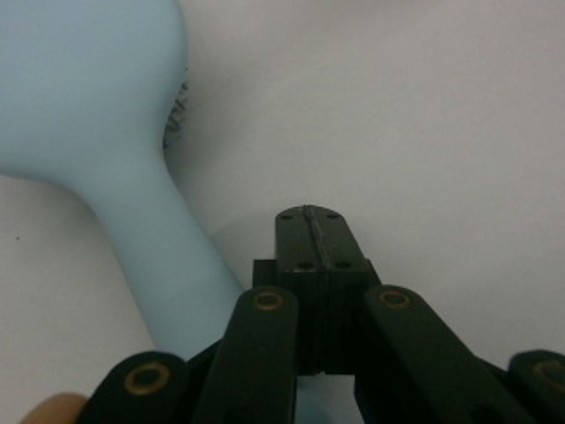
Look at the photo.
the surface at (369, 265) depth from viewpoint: 0.08 metres.
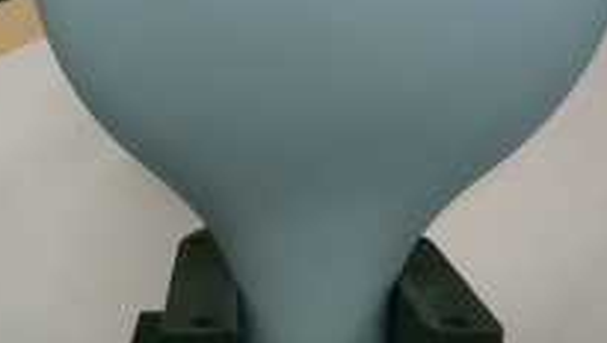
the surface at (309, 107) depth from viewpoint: 0.07 metres.
